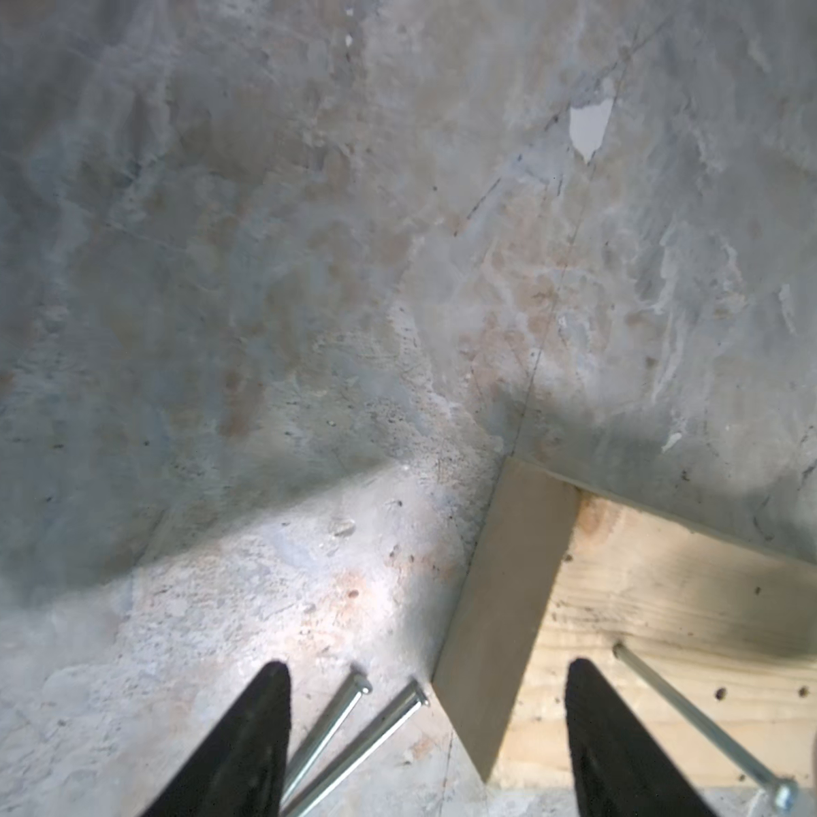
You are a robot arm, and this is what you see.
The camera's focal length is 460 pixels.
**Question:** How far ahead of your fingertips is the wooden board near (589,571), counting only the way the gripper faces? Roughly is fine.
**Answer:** The wooden board near (589,571) lies ahead of the gripper tips, along the gripper axis, by 3 cm.

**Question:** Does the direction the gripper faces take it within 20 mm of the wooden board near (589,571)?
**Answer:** Nope.

